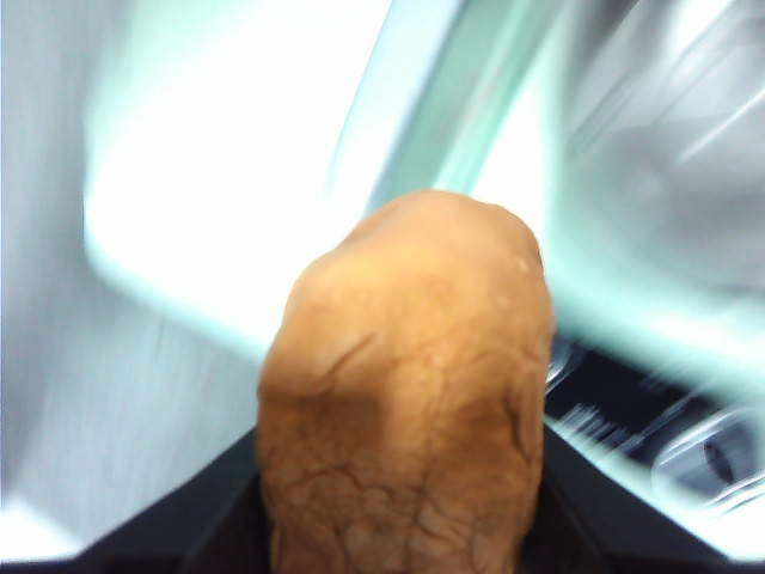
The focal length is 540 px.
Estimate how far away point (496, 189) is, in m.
0.23
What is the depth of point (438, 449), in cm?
7.8
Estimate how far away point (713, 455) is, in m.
0.21
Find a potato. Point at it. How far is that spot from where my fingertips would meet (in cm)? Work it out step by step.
Where the fingertips would meet: at (396, 414), depth ~ 12.3 cm
Potato: at (408, 396), depth ~ 7.8 cm
Forward = object depth - fingertip depth = 7.8 - 12.3 = -4.5 cm
Right of the fingertips ~ 0.1 cm
Down from the fingertips ~ -1.4 cm
Total distance = sqrt(forward**2 + right**2 + down**2) = sqrt((-4.5)**2 + 0.1**2 + (-1.4)**2) = 4.7 cm
